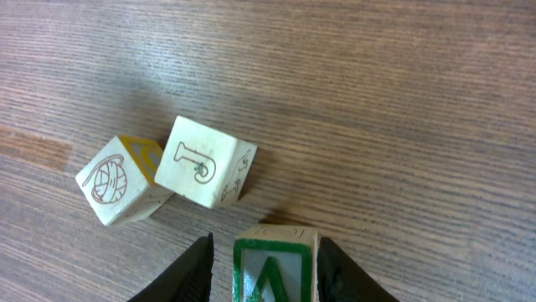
The round drawing closer than 100 millimetres to the fingertips? Reply YES or NO.
YES

Determine the left-right offset of the green-faced cube from the fingertips.
Right: 3 millimetres

What's the depth of the green-faced cube in this frame?
Around 88 millimetres

